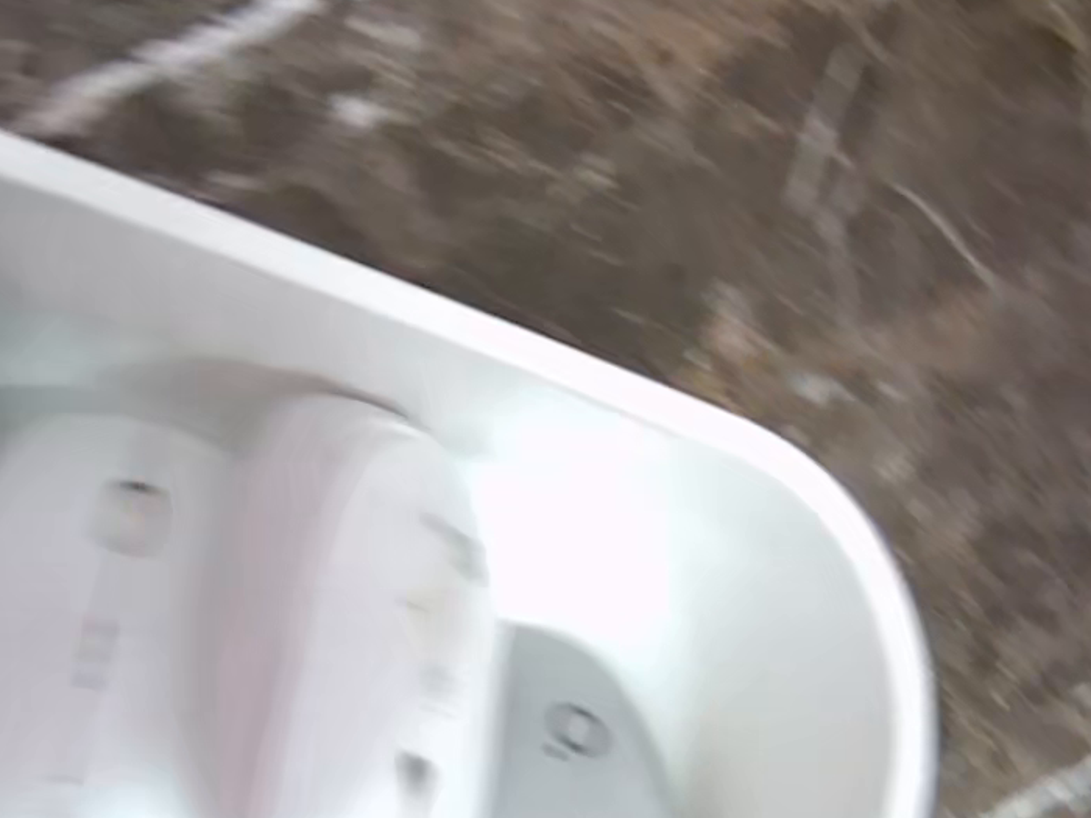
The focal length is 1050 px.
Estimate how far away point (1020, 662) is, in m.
0.262
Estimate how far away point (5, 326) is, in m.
0.196
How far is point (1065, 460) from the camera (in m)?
0.268
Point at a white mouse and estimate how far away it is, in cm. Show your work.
Position in the image: (349, 711)
Edge pixels: (205, 685), (496, 708)
Size in the image = √((496 - 205)² + (708 - 685)²) = 292 px
Physical size ≈ 4.8 cm
Distance = focal length × physical size / size in the image = 1050 × 4.8 / 292 = 17.3 cm
